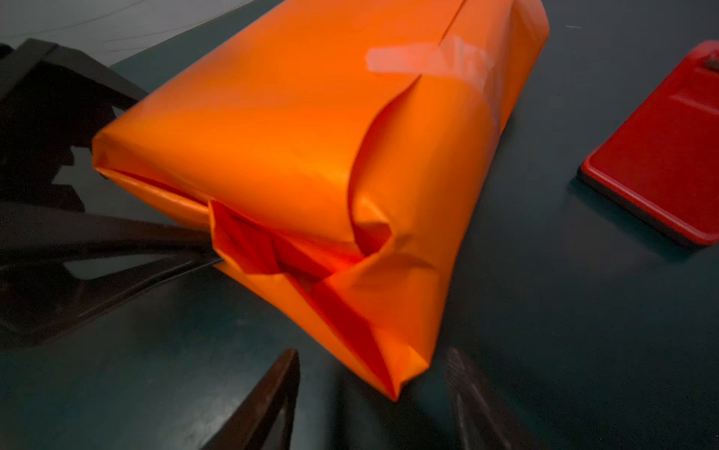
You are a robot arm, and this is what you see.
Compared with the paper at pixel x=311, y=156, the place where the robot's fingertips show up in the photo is lower.
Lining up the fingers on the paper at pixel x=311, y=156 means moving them 1.4 cm left and 7.1 cm up.
